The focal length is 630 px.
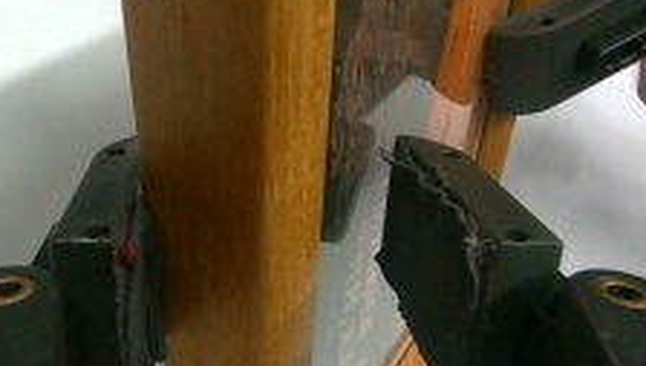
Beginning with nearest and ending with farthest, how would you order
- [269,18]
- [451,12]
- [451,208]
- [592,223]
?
[269,18]
[451,208]
[451,12]
[592,223]

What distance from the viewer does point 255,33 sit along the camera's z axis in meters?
0.061

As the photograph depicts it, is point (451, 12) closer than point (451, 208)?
No

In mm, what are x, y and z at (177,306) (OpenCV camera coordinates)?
(-21, 17, 86)

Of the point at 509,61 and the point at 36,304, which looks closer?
the point at 36,304

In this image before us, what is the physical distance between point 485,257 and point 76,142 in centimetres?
15.1

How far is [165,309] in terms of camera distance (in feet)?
0.287

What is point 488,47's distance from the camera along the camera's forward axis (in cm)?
13.1

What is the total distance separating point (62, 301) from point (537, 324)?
5.6cm

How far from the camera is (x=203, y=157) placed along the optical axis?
0.235 feet

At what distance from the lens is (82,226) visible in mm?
73

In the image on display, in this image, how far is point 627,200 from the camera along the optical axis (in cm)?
31.9

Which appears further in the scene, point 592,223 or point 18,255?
point 592,223

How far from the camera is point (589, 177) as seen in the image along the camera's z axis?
1.042ft

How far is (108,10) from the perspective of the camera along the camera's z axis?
0.236m

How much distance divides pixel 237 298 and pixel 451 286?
0.028 meters

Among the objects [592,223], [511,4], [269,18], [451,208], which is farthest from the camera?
[592,223]

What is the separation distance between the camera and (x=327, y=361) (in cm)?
10.1

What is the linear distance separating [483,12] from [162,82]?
0.079 metres

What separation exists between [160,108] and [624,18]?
0.105m

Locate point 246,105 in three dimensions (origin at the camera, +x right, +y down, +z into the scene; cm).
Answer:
(-0.8, -0.8, 6.5)

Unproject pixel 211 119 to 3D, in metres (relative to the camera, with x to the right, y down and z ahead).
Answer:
(-0.012, -0.007, 0.068)

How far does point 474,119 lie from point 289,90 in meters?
0.092
